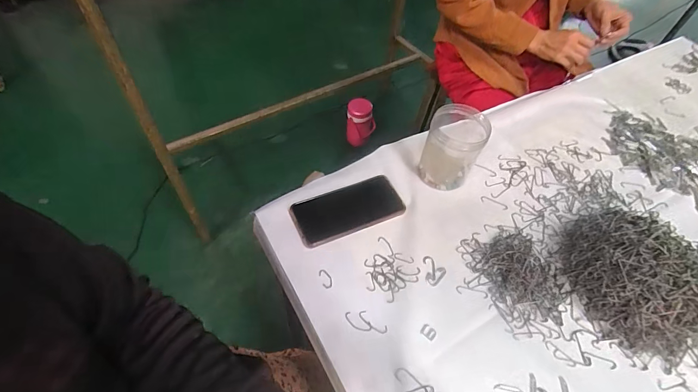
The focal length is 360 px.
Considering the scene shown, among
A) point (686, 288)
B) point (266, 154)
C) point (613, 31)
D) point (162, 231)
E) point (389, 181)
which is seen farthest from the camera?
point (266, 154)

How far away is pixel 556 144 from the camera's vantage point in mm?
699

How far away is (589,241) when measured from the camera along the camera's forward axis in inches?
19.39

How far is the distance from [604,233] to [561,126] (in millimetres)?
322

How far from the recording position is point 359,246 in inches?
21.10

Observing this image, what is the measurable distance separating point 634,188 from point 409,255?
17.32 inches

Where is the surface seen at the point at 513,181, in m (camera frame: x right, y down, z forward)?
(0.288, -0.025, 0.636)

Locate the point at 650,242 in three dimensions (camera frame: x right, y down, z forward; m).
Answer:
(0.365, 0.057, 0.440)

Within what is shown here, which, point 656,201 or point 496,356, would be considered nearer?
point 496,356

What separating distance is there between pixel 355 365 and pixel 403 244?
0.605ft

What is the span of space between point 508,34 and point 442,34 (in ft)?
0.611

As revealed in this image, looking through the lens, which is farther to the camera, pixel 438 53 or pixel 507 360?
pixel 438 53

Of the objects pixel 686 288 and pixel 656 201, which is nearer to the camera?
pixel 686 288

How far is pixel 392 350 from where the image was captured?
0.448 metres

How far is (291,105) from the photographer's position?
139.7 cm

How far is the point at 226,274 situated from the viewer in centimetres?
126.4

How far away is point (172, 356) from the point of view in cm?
30.4

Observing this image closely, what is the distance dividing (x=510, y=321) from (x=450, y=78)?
2.379 ft

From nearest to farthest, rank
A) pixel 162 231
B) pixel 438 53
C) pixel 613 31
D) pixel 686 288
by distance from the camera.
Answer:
pixel 686 288, pixel 613 31, pixel 438 53, pixel 162 231

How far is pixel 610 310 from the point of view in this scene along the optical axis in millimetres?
468

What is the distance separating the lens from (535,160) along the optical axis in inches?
26.40

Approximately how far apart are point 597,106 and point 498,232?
0.439 metres

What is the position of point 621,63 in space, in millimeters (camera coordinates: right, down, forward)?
(678, -328, 903)
